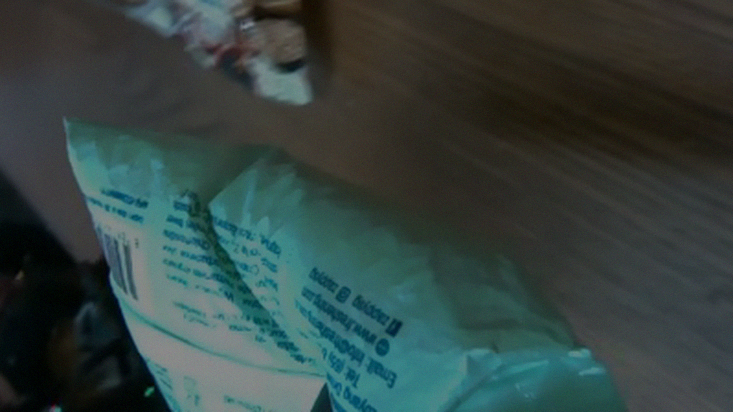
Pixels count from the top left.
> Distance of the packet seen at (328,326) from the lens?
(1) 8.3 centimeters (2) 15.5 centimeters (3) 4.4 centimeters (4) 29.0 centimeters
1
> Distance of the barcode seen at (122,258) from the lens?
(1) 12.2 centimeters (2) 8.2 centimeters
1
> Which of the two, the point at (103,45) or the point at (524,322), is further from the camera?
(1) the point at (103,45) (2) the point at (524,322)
1
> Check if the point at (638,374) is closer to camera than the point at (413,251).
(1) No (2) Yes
1
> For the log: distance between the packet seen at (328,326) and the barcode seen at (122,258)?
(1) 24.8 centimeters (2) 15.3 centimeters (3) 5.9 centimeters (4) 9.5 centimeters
3
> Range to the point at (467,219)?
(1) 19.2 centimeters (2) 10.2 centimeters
1
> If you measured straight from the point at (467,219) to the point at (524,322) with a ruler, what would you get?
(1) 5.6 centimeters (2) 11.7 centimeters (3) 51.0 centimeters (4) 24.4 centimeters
2
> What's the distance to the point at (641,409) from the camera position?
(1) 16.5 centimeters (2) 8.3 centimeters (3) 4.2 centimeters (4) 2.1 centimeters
1
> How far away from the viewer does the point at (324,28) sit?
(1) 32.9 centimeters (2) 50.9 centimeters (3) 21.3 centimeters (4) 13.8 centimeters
3
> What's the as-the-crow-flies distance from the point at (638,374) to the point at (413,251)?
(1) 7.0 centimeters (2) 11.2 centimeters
2
